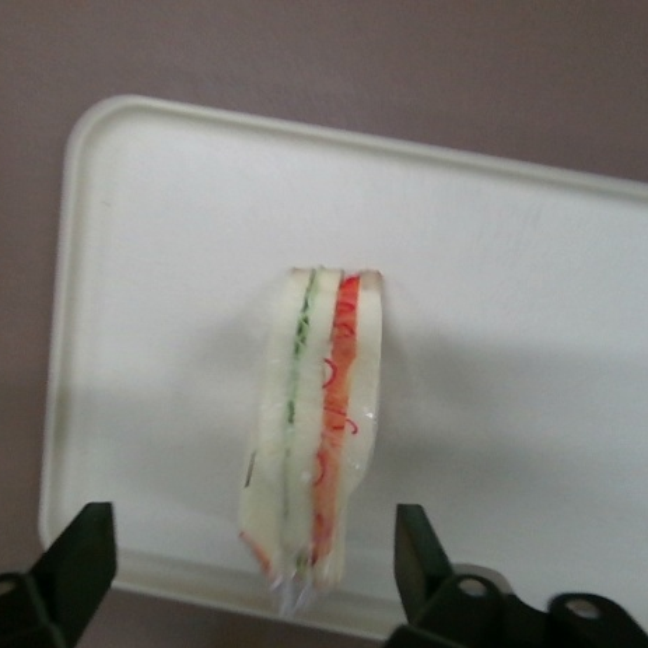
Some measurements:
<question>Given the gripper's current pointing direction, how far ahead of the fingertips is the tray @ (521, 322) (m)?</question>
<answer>0.12 meters forward.</answer>
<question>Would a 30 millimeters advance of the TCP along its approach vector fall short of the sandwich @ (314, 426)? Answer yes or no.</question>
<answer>Yes.</answer>
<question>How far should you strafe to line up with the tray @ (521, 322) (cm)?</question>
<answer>Best guess: 13 centimeters right.</answer>
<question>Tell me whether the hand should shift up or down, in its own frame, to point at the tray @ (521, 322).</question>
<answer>You'd move up.</answer>
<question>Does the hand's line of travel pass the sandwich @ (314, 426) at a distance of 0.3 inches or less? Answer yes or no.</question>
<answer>No.</answer>
